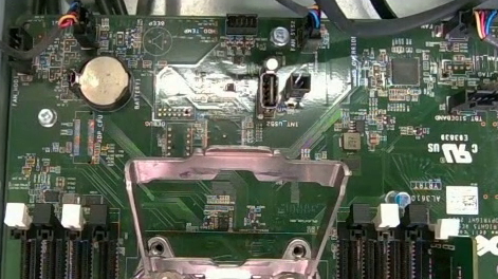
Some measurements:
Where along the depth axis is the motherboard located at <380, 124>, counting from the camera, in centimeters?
Close to 17 centimeters.
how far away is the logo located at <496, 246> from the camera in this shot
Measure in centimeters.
Approximately 17 centimeters.
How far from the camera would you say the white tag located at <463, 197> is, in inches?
Looks like 7 inches.
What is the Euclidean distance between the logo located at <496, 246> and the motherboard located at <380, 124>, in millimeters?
Approximately 68 millimeters.
